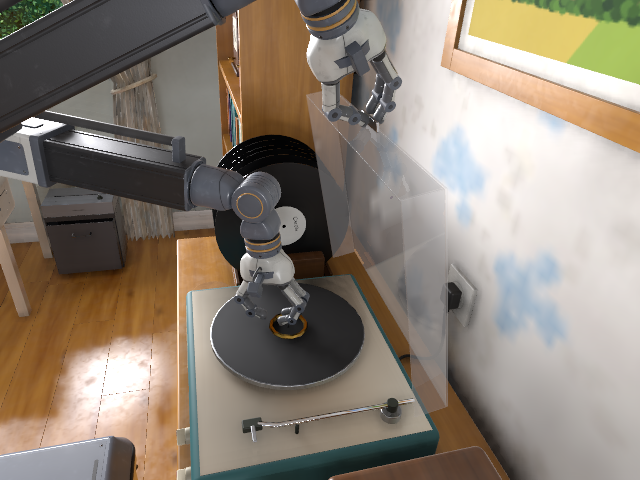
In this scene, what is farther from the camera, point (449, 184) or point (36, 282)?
point (36, 282)

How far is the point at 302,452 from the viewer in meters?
0.658

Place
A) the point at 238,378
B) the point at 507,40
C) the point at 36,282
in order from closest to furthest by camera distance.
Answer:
the point at 507,40
the point at 238,378
the point at 36,282

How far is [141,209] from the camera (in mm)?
2693

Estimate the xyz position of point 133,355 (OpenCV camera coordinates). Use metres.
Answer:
(-0.783, 0.485, 1.988)

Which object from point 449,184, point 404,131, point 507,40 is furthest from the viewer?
point 404,131

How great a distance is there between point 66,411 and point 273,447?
141.5 centimetres

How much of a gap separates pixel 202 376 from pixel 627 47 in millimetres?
715

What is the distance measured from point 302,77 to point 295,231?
1.440 ft

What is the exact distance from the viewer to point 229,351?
802mm

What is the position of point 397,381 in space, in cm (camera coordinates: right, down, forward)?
(12.7, 23.3, 77.9)

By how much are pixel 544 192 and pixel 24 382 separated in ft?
6.492

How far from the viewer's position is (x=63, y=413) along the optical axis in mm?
1724

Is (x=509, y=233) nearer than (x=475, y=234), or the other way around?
(x=509, y=233)

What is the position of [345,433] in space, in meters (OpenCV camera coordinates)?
(0.037, 0.281, 0.688)

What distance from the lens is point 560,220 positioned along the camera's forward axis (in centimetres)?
61.1

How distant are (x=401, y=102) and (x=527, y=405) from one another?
0.656m

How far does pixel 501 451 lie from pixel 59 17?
847 millimetres

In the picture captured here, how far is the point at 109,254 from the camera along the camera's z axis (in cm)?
244.1

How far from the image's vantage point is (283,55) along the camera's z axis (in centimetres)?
119.6

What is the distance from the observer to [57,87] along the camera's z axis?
1.520 feet

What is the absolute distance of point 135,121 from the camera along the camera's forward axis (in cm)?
243.0
